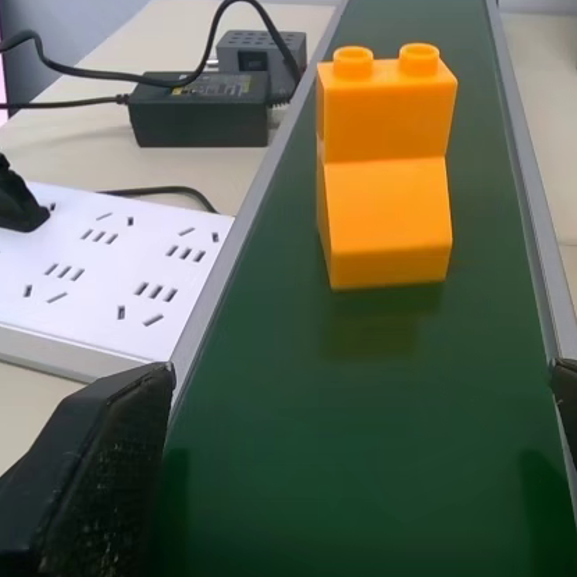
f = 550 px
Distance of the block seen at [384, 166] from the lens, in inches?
5.3
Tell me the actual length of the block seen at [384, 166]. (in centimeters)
5.4
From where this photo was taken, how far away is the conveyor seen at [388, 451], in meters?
0.106
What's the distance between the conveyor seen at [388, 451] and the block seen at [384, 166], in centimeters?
7.0
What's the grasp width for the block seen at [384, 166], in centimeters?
3.2
